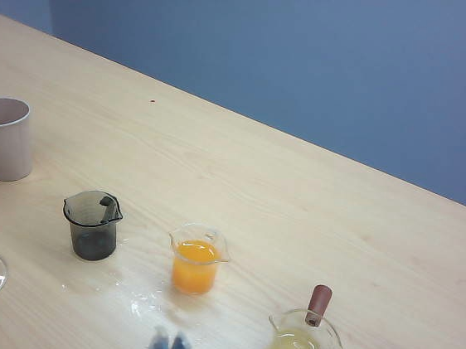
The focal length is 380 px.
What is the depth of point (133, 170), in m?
0.58
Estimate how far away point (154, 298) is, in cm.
41.1
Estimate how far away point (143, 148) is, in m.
0.62
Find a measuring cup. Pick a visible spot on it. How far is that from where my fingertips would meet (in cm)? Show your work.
Where the fingertips would meet: at (171, 344), depth ≈ 9.6 cm
Measuring cup: at (92, 226), depth ≈ 40.5 cm
Ahead = object depth - fingertip depth = 40.5 - 9.6 = 30.9 cm
Right of the fingertips ≈ -11.3 cm
Down from the fingertips ≈ -0.6 cm
Total distance = √(ahead² + right² + down²) = √(30.9² + (-11.3)² + (-0.6)²) = 32.9 cm
